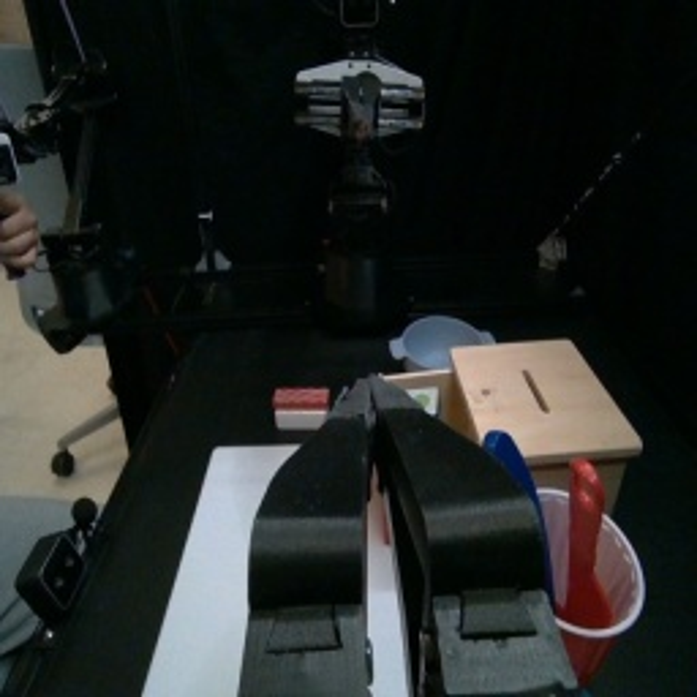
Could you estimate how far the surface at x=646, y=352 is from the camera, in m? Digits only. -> 0.698
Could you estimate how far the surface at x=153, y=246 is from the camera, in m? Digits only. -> 0.931
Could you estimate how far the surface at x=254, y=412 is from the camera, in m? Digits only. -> 0.610
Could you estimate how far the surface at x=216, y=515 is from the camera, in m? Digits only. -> 0.482
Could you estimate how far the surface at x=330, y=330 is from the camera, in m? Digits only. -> 0.766
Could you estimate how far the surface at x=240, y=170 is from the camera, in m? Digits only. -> 0.896
